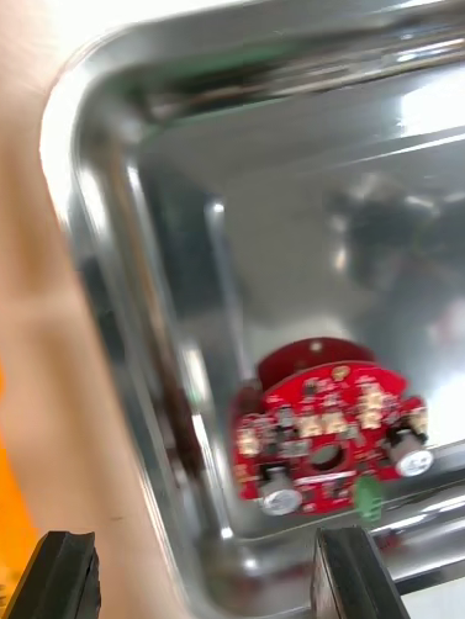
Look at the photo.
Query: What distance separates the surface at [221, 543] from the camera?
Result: That's 9.4 inches.
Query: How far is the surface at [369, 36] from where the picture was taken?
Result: 6.8 inches, roughly.
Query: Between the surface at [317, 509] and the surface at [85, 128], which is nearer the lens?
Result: I'd say the surface at [85, 128].
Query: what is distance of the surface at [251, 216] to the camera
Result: The camera is 7.9 inches from the surface at [251, 216].
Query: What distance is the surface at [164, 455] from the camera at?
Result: It's 7.5 inches away.
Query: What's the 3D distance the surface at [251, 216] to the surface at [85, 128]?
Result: It's about 2.9 inches.
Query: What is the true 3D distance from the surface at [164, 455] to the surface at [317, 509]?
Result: It comes to 3.9 inches.
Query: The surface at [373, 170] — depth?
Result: Roughly 8.0 inches.
